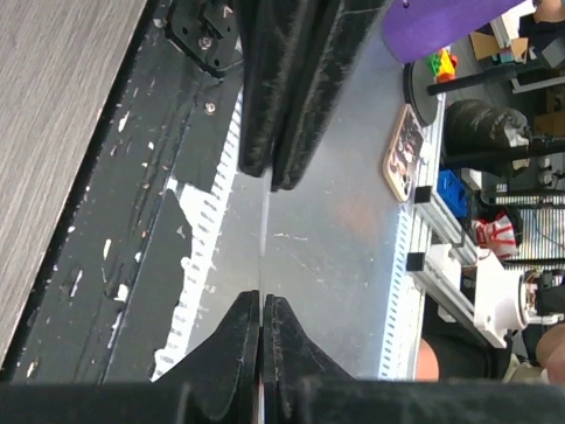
Compute the depth of pixel [26, 76] in camera coordinates. Roughly is fine.
31 cm
Depth to pixel [104, 110], please. Roughly is fine.
37 cm
Based on this photo, what's the distance between pixel [286, 22] and pixel [499, 132]? Roughly is fine.
346 cm
Between pixel [499, 132] and pixel [50, 83], which is further from where the shot was taken?
pixel [499, 132]
Please report the distance between the lens and pixel [560, 124]. Roughly is fine.
393 cm
Please report the distance between the lens and pixel [223, 178]. Roughly is fine.
45 cm
Give me the depth of pixel [286, 22]. Roughly is fine.
9 cm
